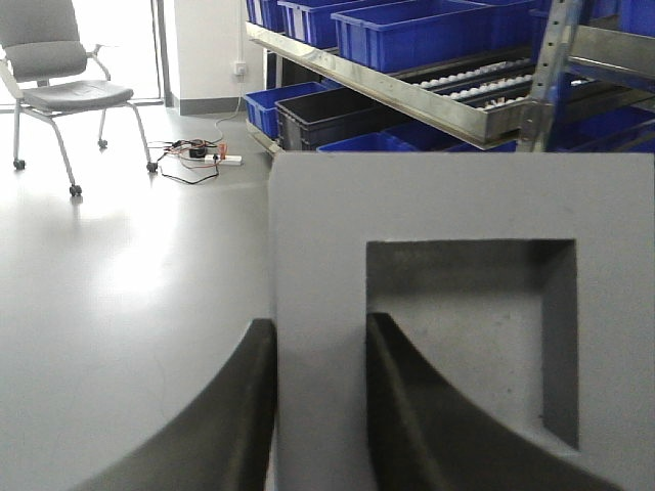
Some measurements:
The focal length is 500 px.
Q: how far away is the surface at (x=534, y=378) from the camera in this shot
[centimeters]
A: 13.2cm.
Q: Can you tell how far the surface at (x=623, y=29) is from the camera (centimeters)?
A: 107.8cm.
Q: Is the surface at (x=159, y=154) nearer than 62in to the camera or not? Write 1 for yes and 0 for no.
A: 0
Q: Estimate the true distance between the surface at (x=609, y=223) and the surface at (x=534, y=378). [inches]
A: 1.7in.
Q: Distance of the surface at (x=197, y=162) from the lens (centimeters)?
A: 291.2cm.
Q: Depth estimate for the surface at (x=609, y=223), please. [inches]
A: 4.7in.
